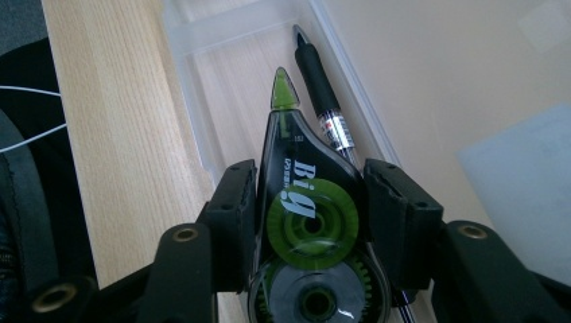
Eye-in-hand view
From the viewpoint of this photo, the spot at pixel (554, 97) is 14.3 cm away.
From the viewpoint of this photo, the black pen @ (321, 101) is 13.8 cm away.
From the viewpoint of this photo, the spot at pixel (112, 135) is 14.9 cm away.
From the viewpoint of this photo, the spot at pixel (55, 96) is 25.0 cm away.
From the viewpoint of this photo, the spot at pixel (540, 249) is 12.4 cm away.
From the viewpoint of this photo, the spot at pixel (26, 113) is 24.2 cm away.
